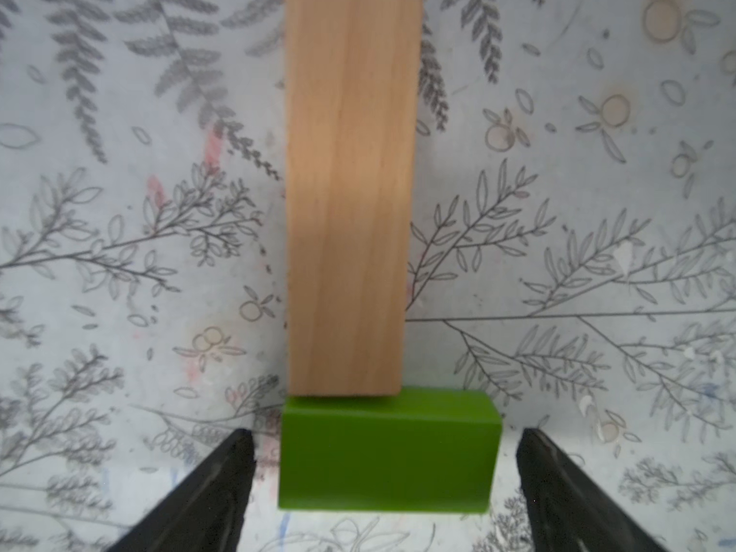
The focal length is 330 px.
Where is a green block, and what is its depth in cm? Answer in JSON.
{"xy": [405, 452], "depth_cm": 8.9}
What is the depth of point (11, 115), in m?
0.08
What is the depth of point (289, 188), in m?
0.07
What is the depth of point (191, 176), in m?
0.09
